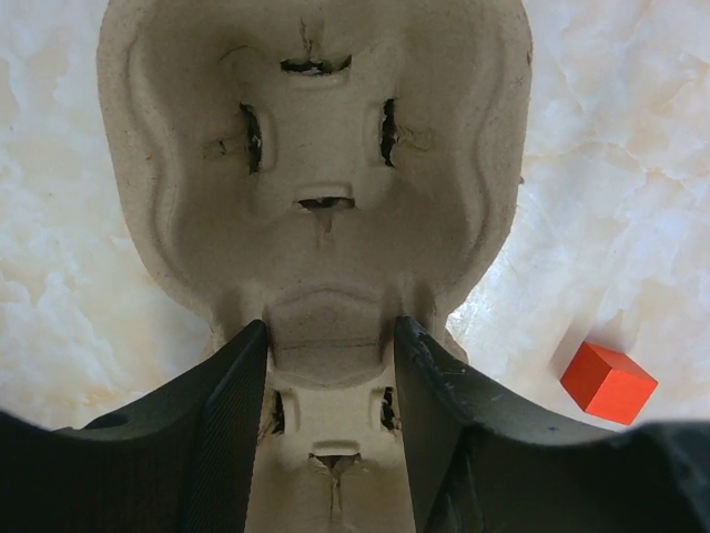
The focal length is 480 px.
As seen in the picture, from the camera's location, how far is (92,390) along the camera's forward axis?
0.231 metres

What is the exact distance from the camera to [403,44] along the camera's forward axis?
0.141 m

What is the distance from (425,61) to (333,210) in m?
0.058

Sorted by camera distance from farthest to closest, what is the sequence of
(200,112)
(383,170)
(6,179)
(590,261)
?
1. (590,261)
2. (6,179)
3. (383,170)
4. (200,112)

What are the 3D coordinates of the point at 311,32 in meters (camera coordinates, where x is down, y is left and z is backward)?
(-0.067, 0.013, -0.137)

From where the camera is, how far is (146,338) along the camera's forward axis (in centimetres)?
22.4

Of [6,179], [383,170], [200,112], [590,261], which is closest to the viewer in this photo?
[200,112]

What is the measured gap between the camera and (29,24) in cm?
17.7

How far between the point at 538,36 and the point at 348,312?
0.138 meters

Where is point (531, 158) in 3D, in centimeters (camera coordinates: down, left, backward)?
(-4.6, -7.5, -20.8)

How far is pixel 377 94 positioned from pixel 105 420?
12.4 cm

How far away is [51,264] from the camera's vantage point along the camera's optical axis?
0.685 feet

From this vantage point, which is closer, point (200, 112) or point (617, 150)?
point (200, 112)

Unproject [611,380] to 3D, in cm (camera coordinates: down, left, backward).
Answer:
(5.1, -11.4, -21.8)

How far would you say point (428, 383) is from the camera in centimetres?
9.4

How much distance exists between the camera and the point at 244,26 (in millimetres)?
131

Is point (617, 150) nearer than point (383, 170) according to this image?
No

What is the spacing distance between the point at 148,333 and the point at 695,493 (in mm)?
227

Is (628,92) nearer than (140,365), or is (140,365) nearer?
(628,92)

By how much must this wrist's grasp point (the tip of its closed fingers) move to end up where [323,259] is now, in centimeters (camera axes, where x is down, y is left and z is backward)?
(-2.2, 0.2, 0.0)

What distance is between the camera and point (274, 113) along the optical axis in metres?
0.158

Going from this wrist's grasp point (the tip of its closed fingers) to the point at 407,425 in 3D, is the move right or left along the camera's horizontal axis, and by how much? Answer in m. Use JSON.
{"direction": "right", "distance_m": 0.020}

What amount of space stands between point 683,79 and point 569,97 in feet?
0.155

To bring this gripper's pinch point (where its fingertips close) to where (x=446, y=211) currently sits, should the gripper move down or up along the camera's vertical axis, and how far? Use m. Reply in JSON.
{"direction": "up", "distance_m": 0.035}

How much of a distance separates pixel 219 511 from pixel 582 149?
0.652 feet

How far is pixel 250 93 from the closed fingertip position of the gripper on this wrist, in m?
0.080

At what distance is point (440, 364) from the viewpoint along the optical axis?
0.104 meters
